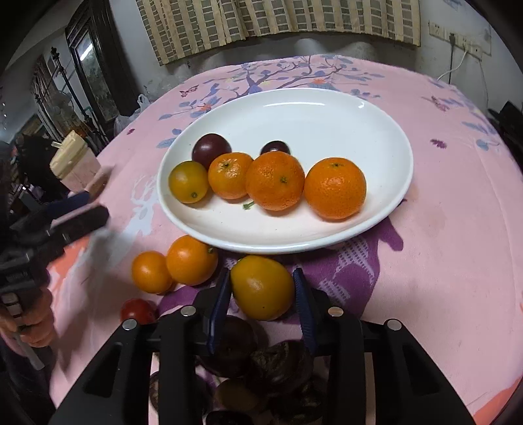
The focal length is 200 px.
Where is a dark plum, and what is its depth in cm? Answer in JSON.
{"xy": [277, 145], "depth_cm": 16.4}
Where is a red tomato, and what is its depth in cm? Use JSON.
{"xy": [137, 309], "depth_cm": 11.9}
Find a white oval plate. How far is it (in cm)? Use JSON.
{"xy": [320, 124], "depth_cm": 21.7}
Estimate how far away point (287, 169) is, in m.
0.13
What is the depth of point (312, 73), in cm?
34.5
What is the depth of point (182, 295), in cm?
14.3
